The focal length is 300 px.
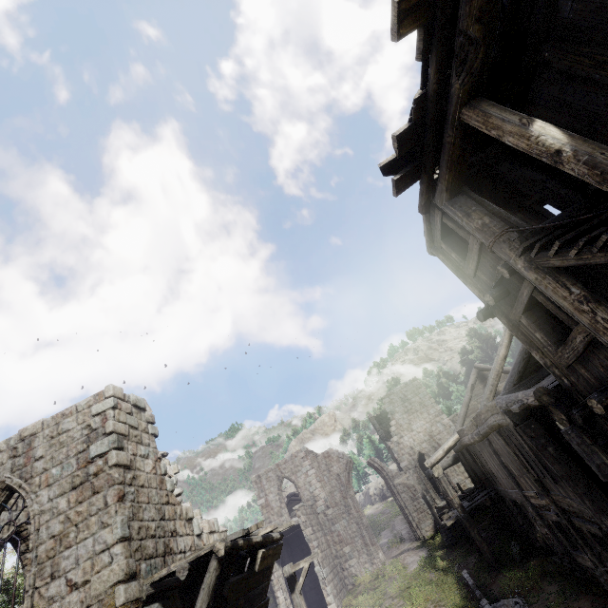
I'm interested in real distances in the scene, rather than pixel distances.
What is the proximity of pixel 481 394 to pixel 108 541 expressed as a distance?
22.8 metres

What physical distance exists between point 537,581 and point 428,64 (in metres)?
17.3

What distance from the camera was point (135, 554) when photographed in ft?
23.0

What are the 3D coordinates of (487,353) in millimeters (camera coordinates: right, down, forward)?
(35601, 9659, 58875)

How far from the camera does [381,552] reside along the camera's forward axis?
24.5 metres

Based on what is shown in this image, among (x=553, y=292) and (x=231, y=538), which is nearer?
(x=553, y=292)

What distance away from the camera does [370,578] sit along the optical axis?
22719 mm

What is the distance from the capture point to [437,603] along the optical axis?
14156mm

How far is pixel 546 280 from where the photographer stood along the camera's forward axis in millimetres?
5609

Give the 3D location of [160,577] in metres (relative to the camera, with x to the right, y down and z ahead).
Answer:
(-3.22, 6.12, 6.81)

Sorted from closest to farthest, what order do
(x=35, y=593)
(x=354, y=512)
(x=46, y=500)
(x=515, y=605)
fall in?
(x=35, y=593), (x=46, y=500), (x=515, y=605), (x=354, y=512)

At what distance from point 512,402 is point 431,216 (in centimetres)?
559

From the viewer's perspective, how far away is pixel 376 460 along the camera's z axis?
27.8m

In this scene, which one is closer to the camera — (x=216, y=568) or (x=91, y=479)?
(x=216, y=568)

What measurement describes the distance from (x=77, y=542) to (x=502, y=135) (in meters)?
11.9

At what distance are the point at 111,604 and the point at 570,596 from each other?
13745mm

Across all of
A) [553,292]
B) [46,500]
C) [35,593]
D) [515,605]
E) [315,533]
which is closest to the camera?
[553,292]

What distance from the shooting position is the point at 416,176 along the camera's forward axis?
23.5 ft

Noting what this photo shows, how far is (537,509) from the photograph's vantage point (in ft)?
36.6

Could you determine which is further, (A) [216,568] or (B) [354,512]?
(B) [354,512]

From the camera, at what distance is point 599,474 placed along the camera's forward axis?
6.33 m

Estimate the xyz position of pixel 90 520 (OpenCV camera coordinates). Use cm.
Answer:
(-501, 508, 714)

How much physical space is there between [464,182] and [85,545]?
1233 centimetres
